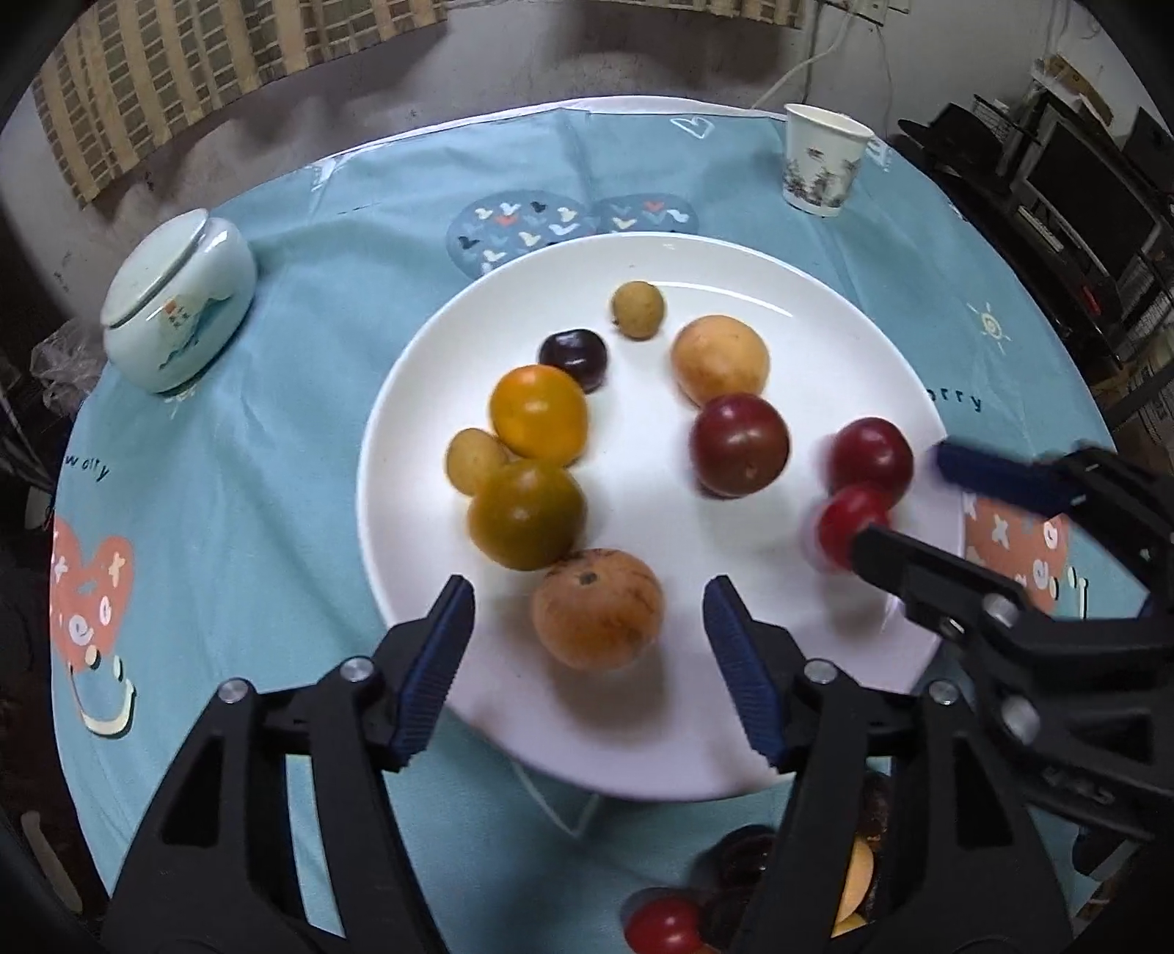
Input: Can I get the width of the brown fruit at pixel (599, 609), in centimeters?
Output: roughly 4.1 cm
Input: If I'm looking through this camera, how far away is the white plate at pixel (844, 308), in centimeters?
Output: roughly 19.7 cm
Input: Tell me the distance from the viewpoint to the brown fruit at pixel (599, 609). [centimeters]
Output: roughly 12.5 cm
